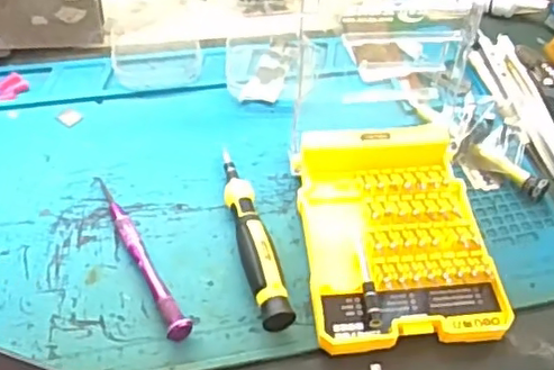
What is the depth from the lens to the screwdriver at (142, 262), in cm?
38.5
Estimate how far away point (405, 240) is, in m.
0.38
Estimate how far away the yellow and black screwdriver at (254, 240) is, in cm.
39.2
